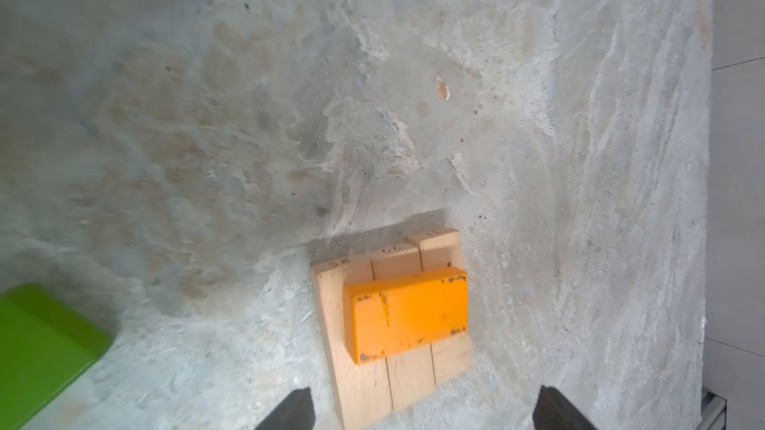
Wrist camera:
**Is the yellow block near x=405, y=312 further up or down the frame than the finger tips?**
up

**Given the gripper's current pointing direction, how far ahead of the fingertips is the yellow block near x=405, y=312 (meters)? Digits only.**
0.047

